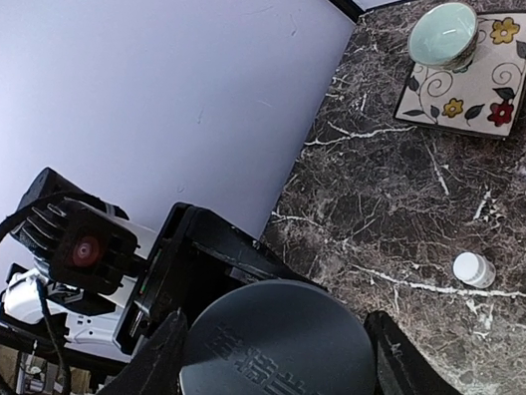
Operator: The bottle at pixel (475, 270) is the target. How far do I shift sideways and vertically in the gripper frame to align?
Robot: 19.4 centimetres to the right / 13.6 centimetres down.
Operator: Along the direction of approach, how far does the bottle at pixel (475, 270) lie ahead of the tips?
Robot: 14.6 centimetres.
